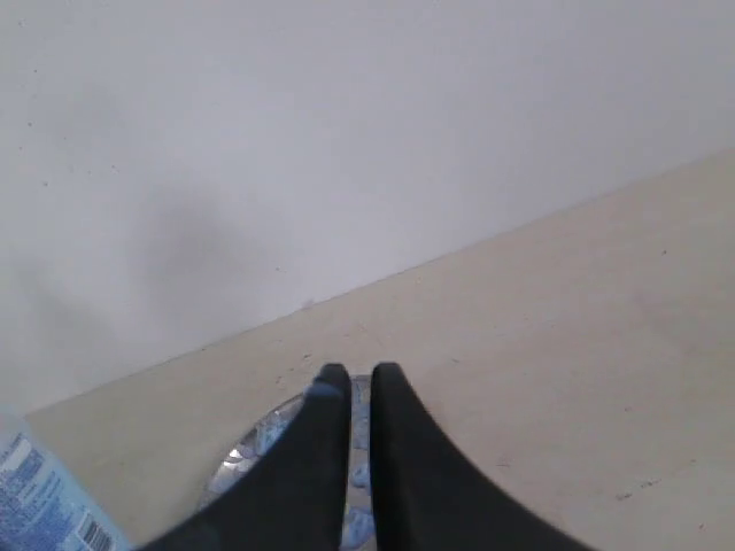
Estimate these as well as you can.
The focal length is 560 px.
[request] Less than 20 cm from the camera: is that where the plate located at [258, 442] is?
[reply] No.
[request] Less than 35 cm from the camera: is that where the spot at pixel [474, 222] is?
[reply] No.
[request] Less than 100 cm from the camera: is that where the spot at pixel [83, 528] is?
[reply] Yes.
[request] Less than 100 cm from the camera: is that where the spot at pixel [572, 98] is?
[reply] Yes.
